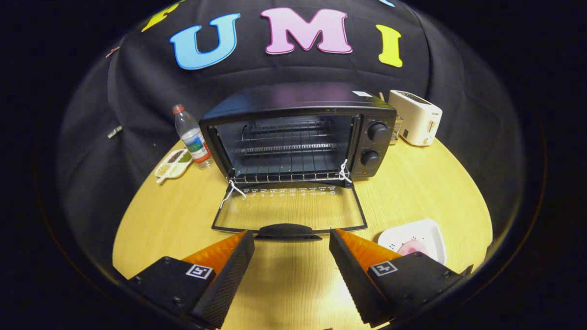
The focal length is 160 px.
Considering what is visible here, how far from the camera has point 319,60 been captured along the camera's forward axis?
0.514 meters

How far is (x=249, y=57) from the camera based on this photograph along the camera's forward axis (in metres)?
0.479

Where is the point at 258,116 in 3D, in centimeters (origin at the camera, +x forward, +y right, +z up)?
(21.7, -5.1, 8.1)

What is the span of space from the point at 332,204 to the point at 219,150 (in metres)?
0.255

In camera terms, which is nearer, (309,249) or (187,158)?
(309,249)

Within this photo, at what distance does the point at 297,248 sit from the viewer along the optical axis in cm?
24.0

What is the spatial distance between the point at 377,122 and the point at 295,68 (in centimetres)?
51.2

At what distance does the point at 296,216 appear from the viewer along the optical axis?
0.970 feet

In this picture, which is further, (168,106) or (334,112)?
(168,106)

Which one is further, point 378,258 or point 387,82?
point 387,82

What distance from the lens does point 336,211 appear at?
0.297m

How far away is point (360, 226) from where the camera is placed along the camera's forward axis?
0.255 m

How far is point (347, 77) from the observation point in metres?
0.573

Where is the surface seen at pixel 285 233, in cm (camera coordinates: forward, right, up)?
(24.8, -1.3, -13.6)

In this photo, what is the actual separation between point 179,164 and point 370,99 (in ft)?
1.996

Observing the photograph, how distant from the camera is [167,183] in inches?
15.52

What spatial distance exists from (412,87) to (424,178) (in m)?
0.679

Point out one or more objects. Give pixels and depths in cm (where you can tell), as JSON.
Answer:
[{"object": "white plate", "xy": [415, 237]}, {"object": "water bottle", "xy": [191, 138]}, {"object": "small divided dish", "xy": [173, 163], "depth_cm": 47.0}, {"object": "white toaster", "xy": [415, 117], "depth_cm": 37.1}, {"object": "round wooden table", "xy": [415, 190], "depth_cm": 30.9}]
